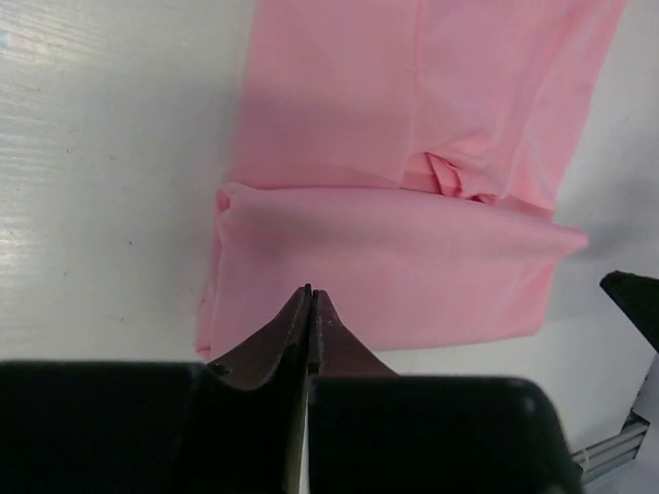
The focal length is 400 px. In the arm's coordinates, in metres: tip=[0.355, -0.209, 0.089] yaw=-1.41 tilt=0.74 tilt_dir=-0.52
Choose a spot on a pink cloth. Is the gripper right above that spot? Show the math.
Pink cloth: pixel (451, 102)
Going straight down, the gripper lands at: (251, 247)
Offset right in the image ≈ 0.127 m
Offset up in the image ≈ 0.072 m
Image right, in the arm's axes = (cos(yaw), sin(yaw)) = (cos(-1.41), sin(-1.41)) = (0.160, -0.987)
Image up, in the arm's axes = (-sin(yaw), cos(yaw)) = (0.987, 0.160)
Move = offset right × image right + offset up × image up = 0.127 × (0.160, -0.987) + 0.072 × (0.987, 0.160) = (0.091, -0.114) m
Goal = tip + move = (0.355, -0.209) + (0.091, -0.114) = (0.446, -0.323) m
Distance to move = √(0.091² + (-0.114)²) = 0.146 m
Lined up (within 0.02 m)? 0.146 ≥ 0.02, so no
